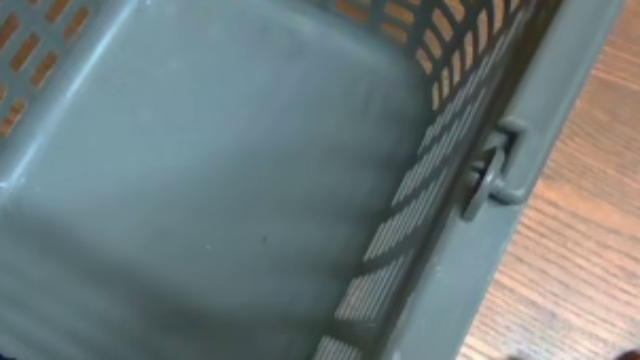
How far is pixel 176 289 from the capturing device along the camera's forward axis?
0.425 metres

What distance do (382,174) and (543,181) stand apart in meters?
0.116

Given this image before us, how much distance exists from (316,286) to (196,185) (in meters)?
0.099

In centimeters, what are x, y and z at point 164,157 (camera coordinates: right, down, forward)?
(-9.9, -1.5, 44.3)

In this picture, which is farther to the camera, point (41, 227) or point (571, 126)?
point (571, 126)

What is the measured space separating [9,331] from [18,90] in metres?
0.145

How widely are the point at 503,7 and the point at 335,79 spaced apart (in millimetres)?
157

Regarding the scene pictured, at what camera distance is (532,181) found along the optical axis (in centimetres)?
17.8

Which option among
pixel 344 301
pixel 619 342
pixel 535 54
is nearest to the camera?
pixel 535 54

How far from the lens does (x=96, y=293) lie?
0.425m

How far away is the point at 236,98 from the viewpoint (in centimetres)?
45.0

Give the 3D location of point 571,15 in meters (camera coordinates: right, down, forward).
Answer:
(0.070, -0.046, 0.187)

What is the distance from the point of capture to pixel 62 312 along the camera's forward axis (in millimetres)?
423

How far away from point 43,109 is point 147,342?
0.159 meters

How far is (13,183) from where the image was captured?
0.434 metres

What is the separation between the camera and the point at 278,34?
18.03 inches

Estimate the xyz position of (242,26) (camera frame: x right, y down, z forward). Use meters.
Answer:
(-0.052, -0.103, 0.459)

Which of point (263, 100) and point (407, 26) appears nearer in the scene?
point (407, 26)

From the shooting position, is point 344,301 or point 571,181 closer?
point 344,301

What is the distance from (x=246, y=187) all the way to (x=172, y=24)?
0.123 m

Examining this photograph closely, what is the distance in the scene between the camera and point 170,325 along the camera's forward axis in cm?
42.0

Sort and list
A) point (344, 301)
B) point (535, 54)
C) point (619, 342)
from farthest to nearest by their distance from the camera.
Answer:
point (619, 342), point (344, 301), point (535, 54)

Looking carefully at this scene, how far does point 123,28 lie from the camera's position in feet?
1.512
